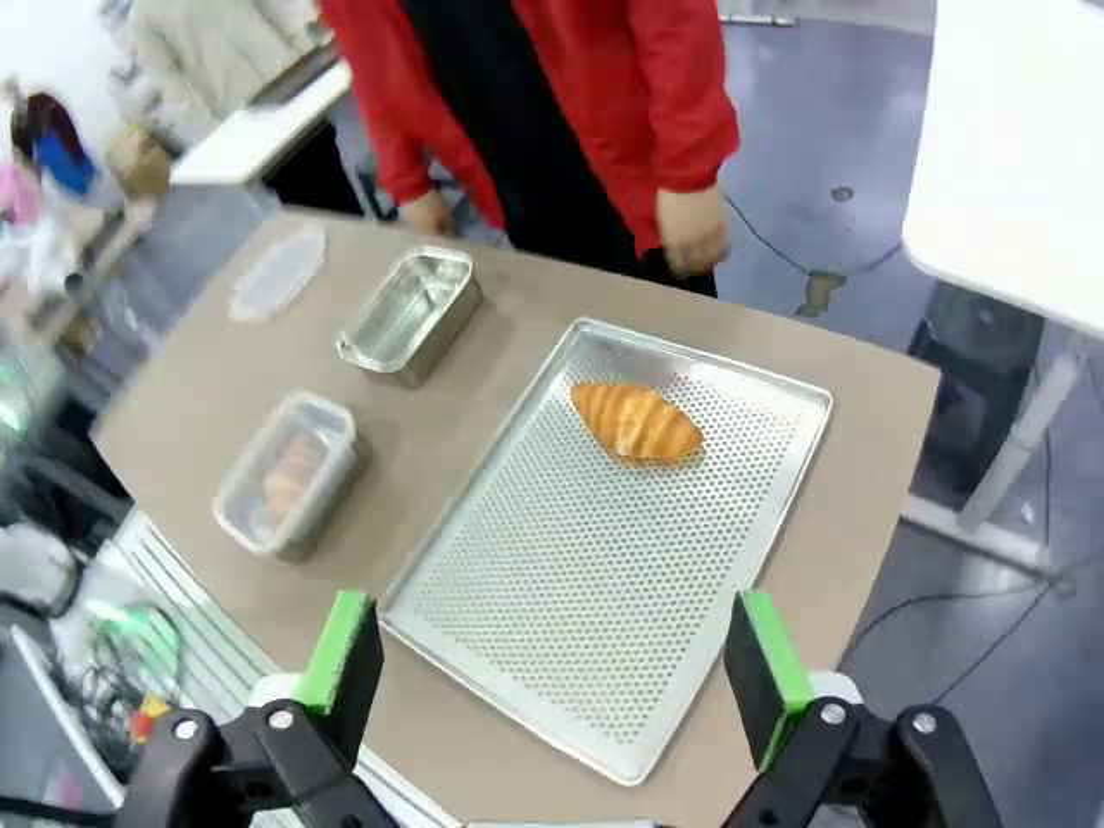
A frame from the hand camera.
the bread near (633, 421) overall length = 122 mm.
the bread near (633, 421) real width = 73 mm.
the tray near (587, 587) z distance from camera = 559 mm.
